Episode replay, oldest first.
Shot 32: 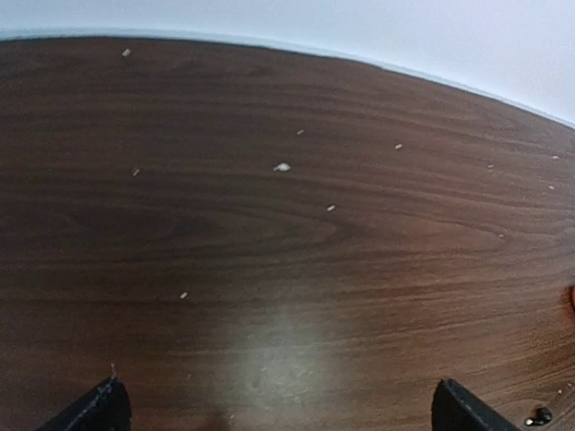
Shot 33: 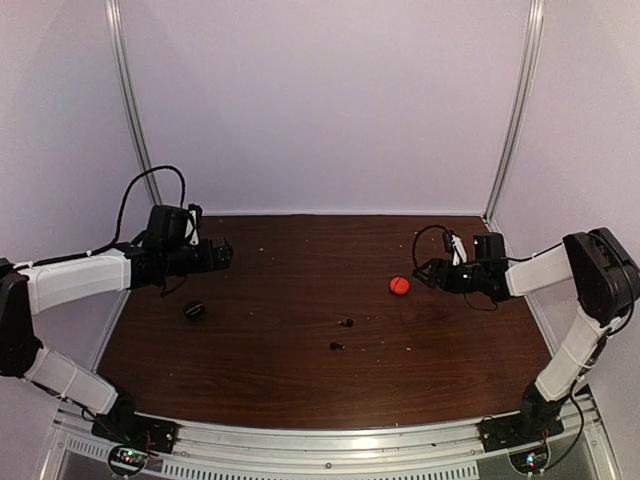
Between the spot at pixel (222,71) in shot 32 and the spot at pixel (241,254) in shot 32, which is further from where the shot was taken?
spot at pixel (222,71) in shot 32
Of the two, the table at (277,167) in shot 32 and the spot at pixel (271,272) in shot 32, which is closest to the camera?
spot at pixel (271,272) in shot 32
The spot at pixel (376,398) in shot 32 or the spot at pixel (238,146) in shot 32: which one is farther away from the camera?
spot at pixel (238,146) in shot 32
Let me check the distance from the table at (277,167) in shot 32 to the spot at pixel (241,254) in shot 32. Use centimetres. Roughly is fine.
9
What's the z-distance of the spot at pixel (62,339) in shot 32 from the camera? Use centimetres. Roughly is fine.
21
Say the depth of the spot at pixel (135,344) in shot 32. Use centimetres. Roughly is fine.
22
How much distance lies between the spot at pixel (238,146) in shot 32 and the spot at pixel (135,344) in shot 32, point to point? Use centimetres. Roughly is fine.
19
